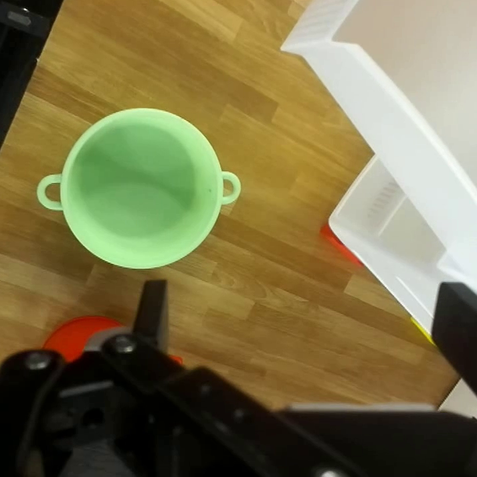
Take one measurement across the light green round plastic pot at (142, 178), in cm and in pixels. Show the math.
Real size ≈ 15.7 cm
Edge pixels: (84, 246), (198, 130)
Size in pixels = sqrt((198 - 84)^2 + (246 - 130)^2) = 163 px
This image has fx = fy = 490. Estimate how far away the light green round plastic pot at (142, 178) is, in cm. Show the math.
Depth = focal length * real size / size in pixels = 490 * 15.7 / 163 = 47.2 cm
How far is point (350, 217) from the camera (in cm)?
50.5
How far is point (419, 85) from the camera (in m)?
0.330
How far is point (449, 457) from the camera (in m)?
0.084
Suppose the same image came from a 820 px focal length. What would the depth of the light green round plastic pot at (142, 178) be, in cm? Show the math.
Depth = focal length * real size / size in pixels = 820 * 15.7 / 163 = 79.0 cm
